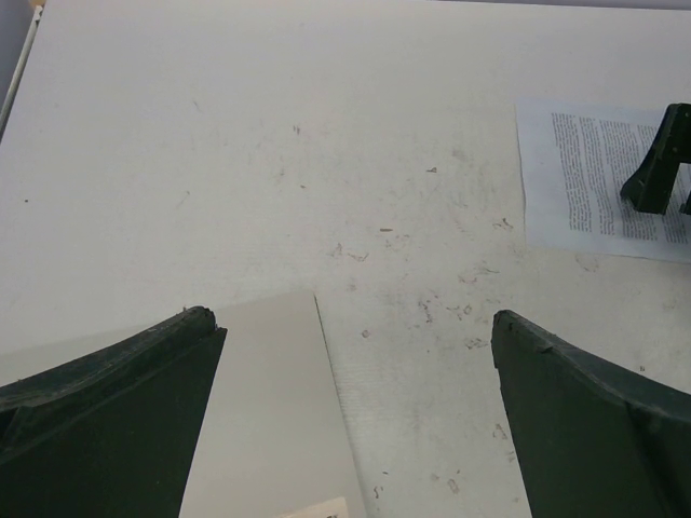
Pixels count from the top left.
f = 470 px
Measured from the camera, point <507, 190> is 49.6 cm away.
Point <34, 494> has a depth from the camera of 7.1 cm.
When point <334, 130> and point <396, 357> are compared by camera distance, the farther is point <334, 130>.
